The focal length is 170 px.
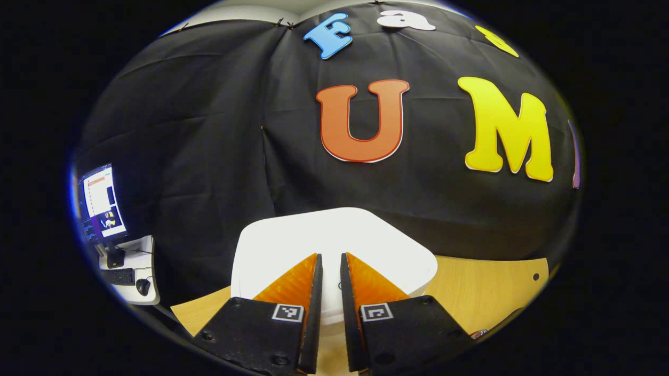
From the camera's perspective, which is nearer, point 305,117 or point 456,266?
point 456,266

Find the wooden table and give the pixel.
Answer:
[485,283]

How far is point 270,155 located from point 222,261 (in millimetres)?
653

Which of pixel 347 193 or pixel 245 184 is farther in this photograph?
pixel 245 184

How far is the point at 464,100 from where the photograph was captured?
11.01 inches

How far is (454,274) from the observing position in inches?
13.38

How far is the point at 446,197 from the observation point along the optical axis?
1.215 ft

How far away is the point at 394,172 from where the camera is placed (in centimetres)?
43.8

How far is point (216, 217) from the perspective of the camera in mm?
613

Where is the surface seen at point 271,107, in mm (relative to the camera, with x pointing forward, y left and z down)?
(598, 260, -379)

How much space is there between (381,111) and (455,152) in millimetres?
234

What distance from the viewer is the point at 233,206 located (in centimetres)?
64.3

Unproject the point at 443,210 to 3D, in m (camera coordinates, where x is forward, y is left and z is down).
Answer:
(0.383, -0.287, 0.068)

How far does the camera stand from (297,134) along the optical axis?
22.55 inches

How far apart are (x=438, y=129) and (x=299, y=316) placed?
463 mm

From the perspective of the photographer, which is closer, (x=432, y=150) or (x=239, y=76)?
(x=432, y=150)

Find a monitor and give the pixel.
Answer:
(101, 204)

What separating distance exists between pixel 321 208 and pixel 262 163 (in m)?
0.333

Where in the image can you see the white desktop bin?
[294, 245]

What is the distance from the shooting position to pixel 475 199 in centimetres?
32.5
